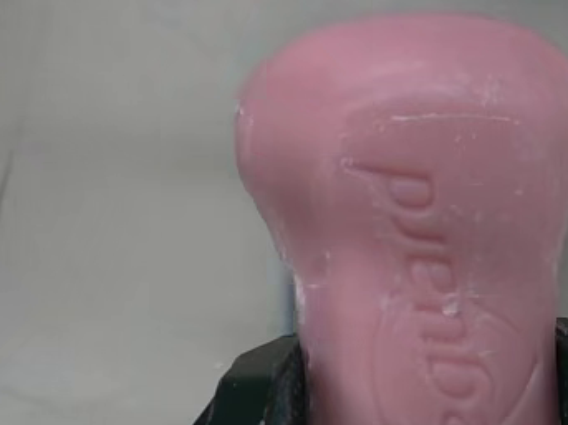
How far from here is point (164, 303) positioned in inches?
6.10

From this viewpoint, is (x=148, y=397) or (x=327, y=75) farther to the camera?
(x=148, y=397)

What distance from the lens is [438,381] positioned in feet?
0.260

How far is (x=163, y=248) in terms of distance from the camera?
0.159m

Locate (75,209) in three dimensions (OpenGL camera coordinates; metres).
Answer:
(-0.049, 0.000, -0.163)

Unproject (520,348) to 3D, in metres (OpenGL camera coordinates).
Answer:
(0.031, -0.018, -0.080)

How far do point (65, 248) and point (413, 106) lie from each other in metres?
0.106

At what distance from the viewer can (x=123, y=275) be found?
0.158m

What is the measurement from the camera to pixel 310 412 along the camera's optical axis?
0.088 metres

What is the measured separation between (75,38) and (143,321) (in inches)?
2.89

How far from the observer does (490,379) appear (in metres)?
0.079

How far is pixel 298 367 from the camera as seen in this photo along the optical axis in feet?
0.290

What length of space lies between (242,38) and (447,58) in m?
0.098

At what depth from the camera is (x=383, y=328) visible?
0.268 ft

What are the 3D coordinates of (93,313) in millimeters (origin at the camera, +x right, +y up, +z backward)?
(-43, -24, -155)

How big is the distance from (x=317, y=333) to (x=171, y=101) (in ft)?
0.321

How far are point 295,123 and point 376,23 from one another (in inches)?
0.70

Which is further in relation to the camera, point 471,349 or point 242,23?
point 242,23

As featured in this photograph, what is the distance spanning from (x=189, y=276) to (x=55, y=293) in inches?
1.21

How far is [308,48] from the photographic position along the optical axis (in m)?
0.088

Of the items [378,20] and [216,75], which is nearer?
[378,20]
